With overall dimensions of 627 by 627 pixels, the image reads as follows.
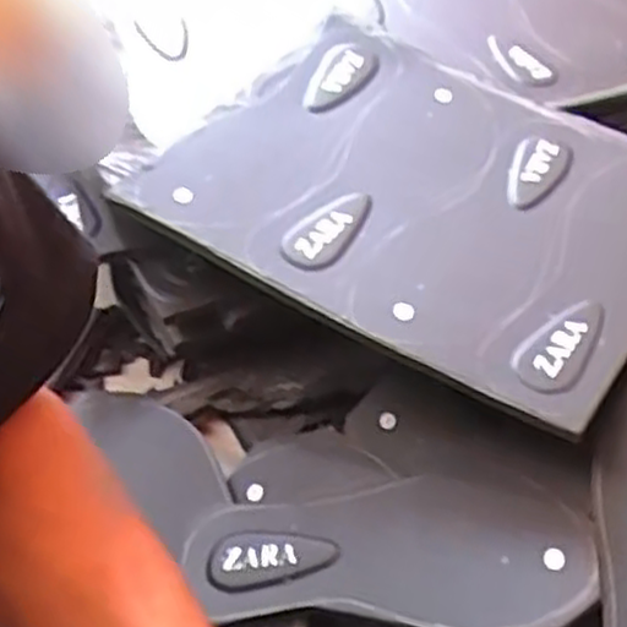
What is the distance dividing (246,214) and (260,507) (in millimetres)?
192

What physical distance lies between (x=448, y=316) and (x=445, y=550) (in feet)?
0.451

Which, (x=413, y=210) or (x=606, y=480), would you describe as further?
(x=413, y=210)

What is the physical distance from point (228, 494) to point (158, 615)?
234mm

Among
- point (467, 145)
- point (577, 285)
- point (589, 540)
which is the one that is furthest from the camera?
point (467, 145)

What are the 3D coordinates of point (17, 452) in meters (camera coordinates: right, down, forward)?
(-0.123, 0.059, 0.393)

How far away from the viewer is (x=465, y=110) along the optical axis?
0.669m

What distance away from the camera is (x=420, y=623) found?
48.6cm

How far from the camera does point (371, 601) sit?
504 mm

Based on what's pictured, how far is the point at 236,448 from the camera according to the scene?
677 mm

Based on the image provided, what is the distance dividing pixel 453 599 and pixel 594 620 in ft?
0.256

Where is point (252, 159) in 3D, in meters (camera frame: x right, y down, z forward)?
(-0.042, -0.110, 0.651)

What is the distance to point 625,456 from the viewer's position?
0.499m

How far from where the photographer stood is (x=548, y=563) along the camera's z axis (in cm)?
48.0

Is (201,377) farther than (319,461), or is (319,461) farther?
(201,377)

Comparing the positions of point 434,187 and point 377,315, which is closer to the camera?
point 377,315

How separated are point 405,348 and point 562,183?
17.0cm

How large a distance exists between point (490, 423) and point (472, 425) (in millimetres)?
15

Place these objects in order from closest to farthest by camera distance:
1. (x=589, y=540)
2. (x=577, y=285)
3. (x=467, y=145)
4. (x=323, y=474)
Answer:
(x=589, y=540), (x=577, y=285), (x=323, y=474), (x=467, y=145)

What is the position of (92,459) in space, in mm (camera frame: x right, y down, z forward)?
(-96, 64, 406)

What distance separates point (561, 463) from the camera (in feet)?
1.739

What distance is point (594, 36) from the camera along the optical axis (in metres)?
0.751

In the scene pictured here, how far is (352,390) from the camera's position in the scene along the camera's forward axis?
2.174 feet
